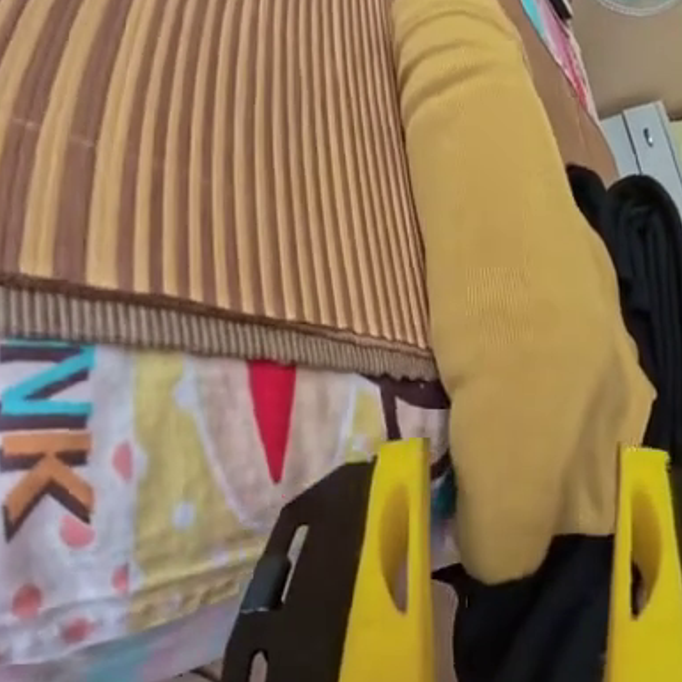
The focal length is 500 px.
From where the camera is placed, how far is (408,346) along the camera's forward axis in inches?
10.27

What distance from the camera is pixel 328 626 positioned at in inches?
2.96

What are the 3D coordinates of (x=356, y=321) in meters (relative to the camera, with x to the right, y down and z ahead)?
(0.007, -0.009, 0.238)

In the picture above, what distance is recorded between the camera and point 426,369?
26.8 centimetres

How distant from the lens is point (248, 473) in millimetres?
197

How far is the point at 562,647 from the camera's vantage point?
430mm

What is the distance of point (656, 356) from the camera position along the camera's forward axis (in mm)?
531

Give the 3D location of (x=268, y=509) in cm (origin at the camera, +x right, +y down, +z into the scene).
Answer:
(-3.2, 6.6, 20.3)

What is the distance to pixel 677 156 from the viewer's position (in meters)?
2.151

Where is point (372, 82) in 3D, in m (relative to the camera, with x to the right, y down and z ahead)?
(0.009, -0.159, 0.299)

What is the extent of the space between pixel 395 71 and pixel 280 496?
0.274 meters

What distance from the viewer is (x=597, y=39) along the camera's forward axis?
197.9cm

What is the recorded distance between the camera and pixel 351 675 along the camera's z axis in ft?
0.216
